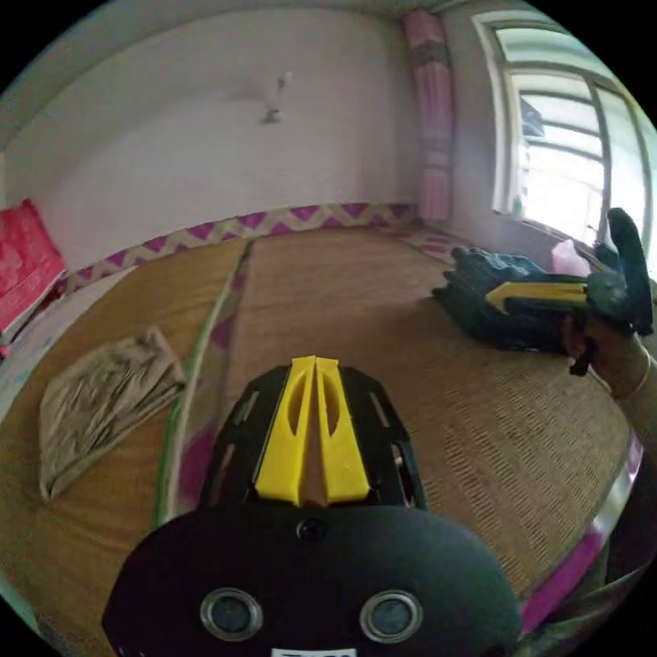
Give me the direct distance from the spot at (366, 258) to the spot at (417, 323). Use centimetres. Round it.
Roughly 56 centimetres.
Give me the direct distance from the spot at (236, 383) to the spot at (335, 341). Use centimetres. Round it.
Roughly 23 centimetres.
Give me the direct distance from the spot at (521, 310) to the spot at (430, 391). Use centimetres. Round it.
Roughly 31 centimetres.
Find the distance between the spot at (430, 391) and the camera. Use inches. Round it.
It's 15 inches away.
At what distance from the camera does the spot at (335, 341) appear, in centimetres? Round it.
Its depth is about 51 centimetres.
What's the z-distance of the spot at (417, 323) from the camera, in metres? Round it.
0.57 metres.
